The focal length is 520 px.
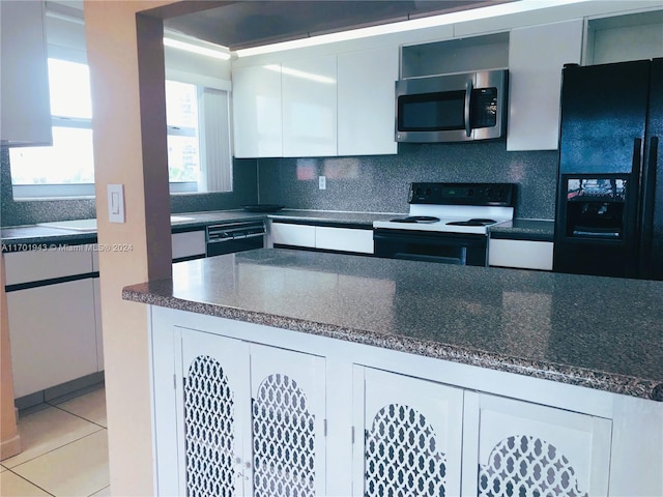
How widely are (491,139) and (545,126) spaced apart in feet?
1.04

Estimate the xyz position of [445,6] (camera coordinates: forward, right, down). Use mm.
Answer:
(1333, 292, -617)

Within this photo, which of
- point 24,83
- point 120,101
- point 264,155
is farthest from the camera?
point 264,155

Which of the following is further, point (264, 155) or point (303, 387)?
point (264, 155)

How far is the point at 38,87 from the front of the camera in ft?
8.00

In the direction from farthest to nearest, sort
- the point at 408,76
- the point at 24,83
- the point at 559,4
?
1. the point at 408,76
2. the point at 559,4
3. the point at 24,83

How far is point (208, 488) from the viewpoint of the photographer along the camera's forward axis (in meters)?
1.51

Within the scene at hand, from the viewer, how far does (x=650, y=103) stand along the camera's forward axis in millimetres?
2521

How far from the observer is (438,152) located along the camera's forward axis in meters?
3.83

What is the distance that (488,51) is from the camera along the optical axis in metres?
3.59

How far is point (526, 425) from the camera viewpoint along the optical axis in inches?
39.1

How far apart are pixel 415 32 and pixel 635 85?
147cm

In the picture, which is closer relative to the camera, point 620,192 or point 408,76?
point 620,192

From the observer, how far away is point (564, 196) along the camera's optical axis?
276 centimetres

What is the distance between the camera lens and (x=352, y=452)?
1207 mm

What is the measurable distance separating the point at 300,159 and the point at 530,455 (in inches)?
147

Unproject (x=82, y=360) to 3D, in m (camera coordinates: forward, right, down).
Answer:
(3.01, -1.44, 0.65)

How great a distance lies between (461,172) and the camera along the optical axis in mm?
3762

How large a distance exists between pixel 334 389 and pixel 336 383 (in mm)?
17

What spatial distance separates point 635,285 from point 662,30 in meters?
2.34

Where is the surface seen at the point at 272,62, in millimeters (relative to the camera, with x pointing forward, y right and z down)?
(4152, -465, -1478)

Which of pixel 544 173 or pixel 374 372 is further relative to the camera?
pixel 544 173

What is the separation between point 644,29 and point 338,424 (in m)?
3.15
